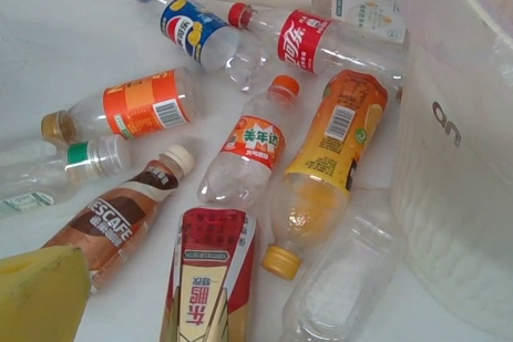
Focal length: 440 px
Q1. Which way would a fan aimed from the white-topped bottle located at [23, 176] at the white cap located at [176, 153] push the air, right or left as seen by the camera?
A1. right

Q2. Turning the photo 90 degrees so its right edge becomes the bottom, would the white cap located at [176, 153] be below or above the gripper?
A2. above

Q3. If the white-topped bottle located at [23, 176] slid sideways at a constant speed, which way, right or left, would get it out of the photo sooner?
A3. left

